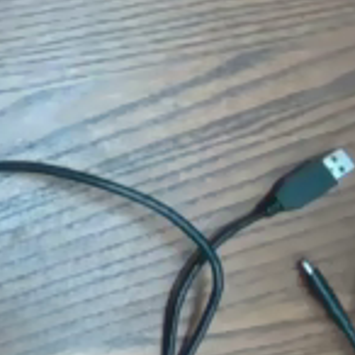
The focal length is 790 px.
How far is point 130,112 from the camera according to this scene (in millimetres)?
375

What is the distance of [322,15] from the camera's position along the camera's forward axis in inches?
16.06

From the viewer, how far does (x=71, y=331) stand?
359mm

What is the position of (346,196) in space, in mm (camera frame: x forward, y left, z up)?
(406, -77, -10)

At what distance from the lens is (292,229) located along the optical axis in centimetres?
39.6

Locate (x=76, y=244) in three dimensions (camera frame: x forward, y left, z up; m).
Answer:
(0.363, 0.047, -0.031)

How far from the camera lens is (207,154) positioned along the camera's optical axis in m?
0.386

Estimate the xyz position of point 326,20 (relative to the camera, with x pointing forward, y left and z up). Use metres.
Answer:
(0.409, -0.067, 0.073)

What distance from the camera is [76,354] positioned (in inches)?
14.15

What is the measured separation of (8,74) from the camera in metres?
0.359

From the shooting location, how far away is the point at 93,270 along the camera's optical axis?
365 mm

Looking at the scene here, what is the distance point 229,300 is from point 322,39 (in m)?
0.131

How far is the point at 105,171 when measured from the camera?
0.370m
